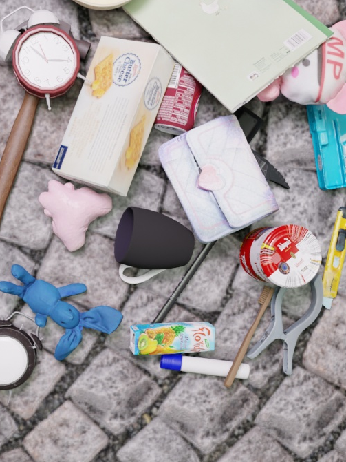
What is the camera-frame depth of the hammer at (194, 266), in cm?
95.1
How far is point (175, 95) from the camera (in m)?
0.888
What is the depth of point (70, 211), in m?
0.882
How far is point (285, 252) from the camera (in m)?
0.871
